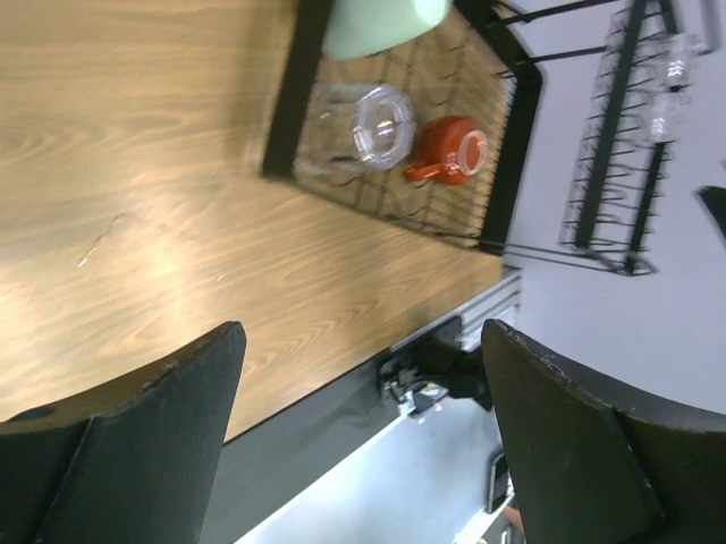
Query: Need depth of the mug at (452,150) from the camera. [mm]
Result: About 502 mm.
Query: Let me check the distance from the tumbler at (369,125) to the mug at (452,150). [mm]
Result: About 171 mm.
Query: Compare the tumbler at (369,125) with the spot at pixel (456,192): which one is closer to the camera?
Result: The tumbler at (369,125).
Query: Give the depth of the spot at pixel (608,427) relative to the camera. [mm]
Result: About 71 mm.
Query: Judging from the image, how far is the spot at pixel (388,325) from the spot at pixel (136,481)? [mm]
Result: About 531 mm.
